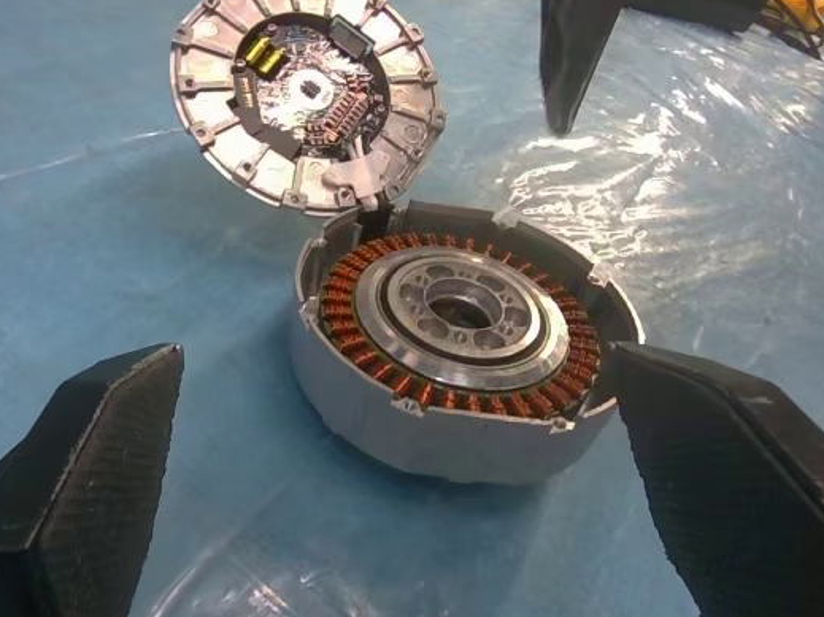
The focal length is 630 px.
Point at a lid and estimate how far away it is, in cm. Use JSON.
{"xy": [302, 80], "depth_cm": 21.0}
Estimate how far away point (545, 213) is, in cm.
29.5
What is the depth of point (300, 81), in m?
0.210
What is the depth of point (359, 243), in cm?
20.0
